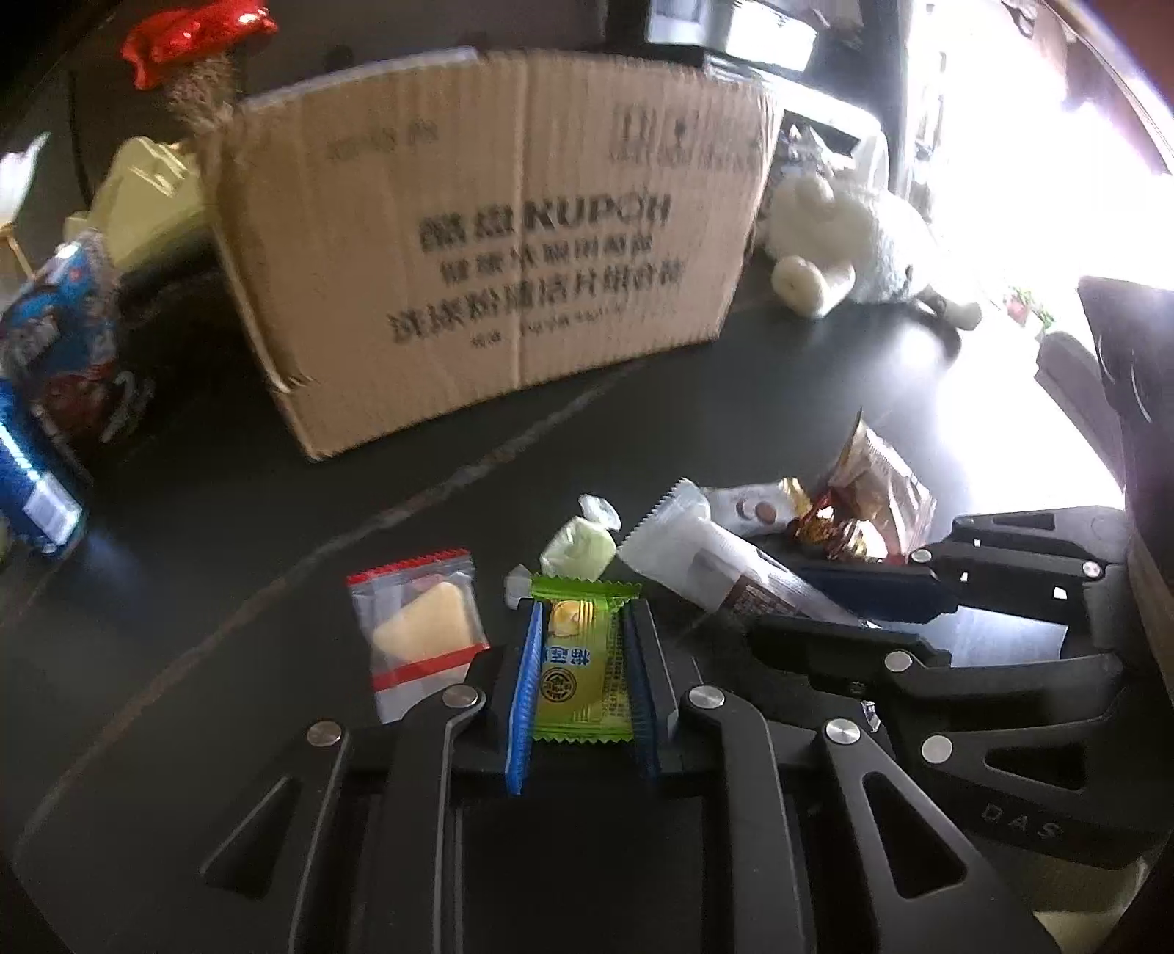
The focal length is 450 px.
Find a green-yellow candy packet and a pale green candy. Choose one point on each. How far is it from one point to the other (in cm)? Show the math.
Green-yellow candy packet: at (584, 668), depth ≈ 11.9 cm
Pale green candy: at (580, 547), depth ≈ 15.1 cm
Gap across the image ≈ 3.1 cm
Depth gap = 15.1 − 11.9 = 3.2 cm
Distance = √(gap across the image² + depth gap²) = √(3.1² + 3.2²) = 4.5 cm
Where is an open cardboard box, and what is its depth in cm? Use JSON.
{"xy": [500, 250], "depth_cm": 14.4}
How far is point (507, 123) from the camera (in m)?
0.10
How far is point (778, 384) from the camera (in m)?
0.23
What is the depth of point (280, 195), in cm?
8.7
